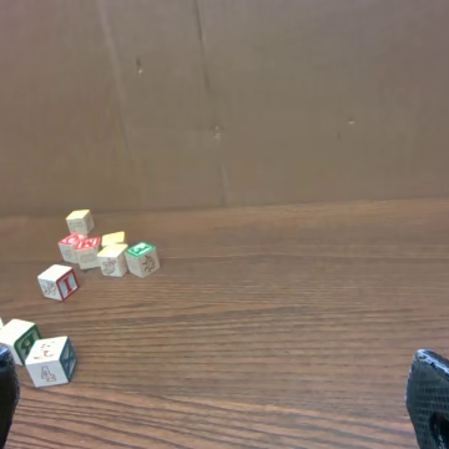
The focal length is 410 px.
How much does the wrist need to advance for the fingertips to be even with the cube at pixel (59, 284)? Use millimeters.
approx. 325 millimeters
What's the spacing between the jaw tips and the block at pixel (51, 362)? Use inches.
approx. 11.6 inches
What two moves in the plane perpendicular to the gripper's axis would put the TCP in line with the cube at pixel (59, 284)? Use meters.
left: 0.178 meters, then down: 0.190 meters
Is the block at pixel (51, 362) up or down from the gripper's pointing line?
down
